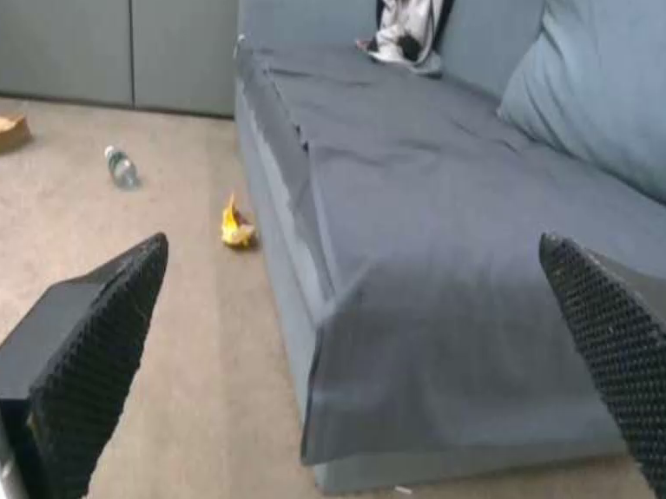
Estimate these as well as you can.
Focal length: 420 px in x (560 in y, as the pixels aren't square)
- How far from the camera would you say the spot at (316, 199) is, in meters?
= 0.505
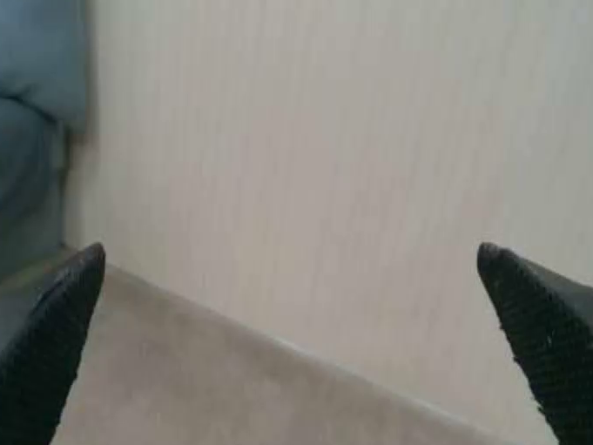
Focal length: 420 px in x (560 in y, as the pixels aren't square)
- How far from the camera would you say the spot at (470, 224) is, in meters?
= 0.780
